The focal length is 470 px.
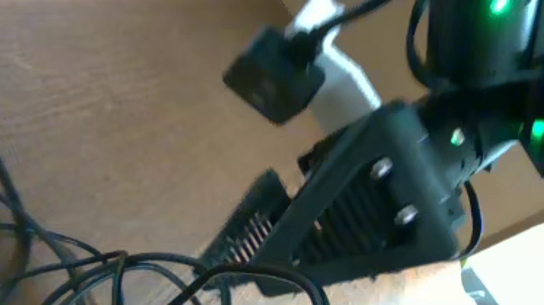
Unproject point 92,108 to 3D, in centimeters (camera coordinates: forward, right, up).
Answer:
(39.4, -13.8, 3.4)

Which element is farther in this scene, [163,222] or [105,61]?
[105,61]

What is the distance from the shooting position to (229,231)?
0.895 feet

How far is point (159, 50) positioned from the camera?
1.705 ft

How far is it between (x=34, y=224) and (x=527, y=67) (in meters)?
0.298

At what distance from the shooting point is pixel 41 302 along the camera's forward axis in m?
0.272

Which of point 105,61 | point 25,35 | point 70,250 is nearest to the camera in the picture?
point 70,250

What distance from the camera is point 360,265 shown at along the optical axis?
0.588ft

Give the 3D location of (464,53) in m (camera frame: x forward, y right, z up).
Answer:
(0.238, 0.100, 0.052)

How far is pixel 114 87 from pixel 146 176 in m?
0.089

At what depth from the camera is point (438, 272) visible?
0.786m

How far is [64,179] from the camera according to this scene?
0.334m

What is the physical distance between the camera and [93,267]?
30.8 cm

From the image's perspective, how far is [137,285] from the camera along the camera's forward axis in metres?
0.323

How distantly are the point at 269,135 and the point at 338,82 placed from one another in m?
0.357

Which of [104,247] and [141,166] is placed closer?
[104,247]

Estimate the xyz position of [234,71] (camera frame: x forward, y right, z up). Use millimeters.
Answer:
(248, -18, 40)

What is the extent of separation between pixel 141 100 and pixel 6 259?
0.202m

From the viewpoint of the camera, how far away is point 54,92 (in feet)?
1.230

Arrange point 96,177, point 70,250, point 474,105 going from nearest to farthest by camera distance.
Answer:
point 474,105 → point 70,250 → point 96,177

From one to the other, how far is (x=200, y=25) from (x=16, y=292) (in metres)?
0.430

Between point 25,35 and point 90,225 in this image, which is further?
point 25,35

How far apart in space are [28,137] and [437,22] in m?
0.267
